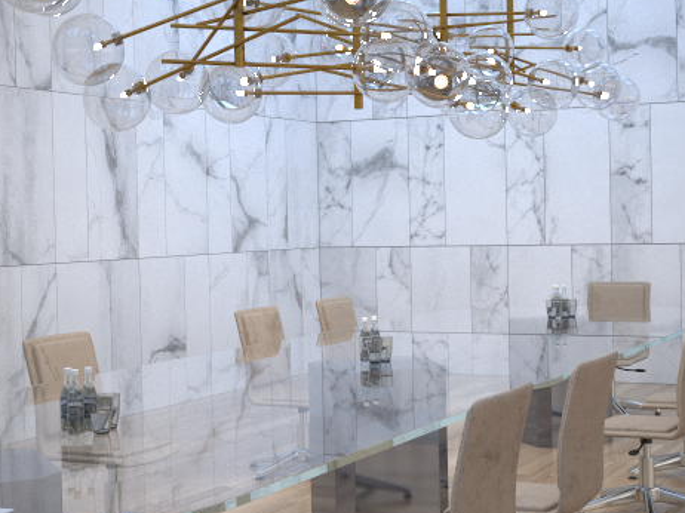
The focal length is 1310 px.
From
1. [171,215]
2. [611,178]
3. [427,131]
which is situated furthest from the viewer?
[427,131]

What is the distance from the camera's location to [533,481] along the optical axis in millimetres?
7527

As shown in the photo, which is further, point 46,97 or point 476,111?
point 46,97

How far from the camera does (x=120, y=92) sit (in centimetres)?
545

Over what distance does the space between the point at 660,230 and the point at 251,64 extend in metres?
7.05

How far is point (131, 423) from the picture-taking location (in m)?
4.58

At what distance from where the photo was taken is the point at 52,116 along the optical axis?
31.6 feet

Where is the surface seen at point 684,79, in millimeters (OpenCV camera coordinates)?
(3006, -1559, 11439)

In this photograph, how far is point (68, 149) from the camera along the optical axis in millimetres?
9779

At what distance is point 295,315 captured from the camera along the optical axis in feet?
41.9

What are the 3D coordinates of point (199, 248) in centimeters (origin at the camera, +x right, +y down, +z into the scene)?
(-122, -7, 1129)

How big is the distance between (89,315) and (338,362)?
161 inches

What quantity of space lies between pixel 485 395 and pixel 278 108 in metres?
7.75

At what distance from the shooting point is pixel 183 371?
20.2 feet

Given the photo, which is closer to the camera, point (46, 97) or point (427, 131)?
point (46, 97)

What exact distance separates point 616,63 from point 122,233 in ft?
15.3

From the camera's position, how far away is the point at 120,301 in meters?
10.3

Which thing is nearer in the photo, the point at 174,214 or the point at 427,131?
the point at 174,214

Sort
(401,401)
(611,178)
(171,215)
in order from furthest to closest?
(611,178)
(171,215)
(401,401)

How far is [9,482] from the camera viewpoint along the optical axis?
3583 mm

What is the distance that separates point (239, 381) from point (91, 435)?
139 cm

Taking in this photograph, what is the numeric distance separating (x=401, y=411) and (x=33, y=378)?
223 cm

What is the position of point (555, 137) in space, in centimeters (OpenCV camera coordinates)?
(196, -110, 1201)
